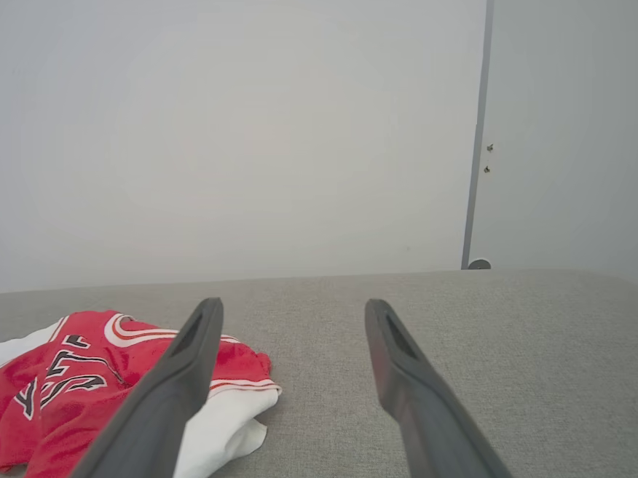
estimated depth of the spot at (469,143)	619 mm.
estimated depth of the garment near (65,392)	229 mm.
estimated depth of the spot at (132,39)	551 mm.
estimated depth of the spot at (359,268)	704 mm.
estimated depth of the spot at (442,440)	67 mm.
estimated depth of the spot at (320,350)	346 mm.
